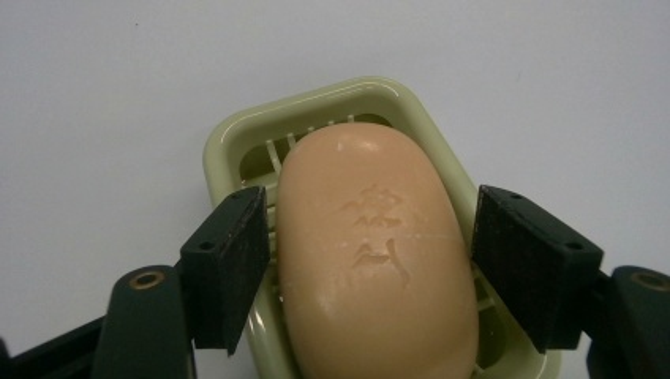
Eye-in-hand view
The spot at pixel (52, 98) sits seventeen centimetres from the camera.
A string stretched from the peach oval soap bar @ (375, 251) to the spot at pixel (549, 136) would measure fourteen centimetres.
The depth of the peach oval soap bar @ (375, 251) is eight centimetres.
